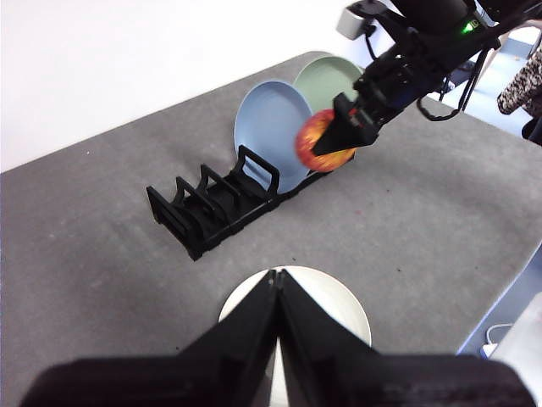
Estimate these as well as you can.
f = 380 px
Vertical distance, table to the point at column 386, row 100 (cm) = 26.9
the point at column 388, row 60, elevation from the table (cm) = 30.8
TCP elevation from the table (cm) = 39.3
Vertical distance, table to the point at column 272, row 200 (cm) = 2.1
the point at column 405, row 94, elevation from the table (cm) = 27.9
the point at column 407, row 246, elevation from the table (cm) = 0.0
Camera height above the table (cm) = 50.1
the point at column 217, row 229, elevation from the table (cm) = 2.3
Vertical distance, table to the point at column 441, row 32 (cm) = 34.7
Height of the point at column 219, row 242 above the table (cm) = 0.0
